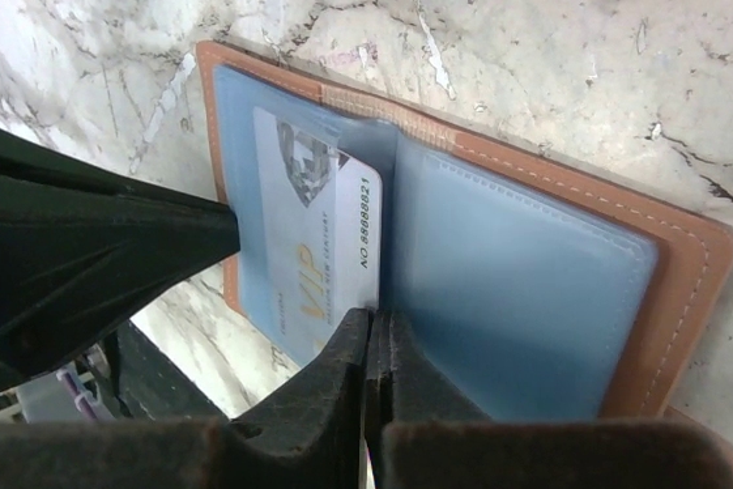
the pale VIP card distance from viewpoint: 15 centimeters.
required lateral move for the pale VIP card: Left.
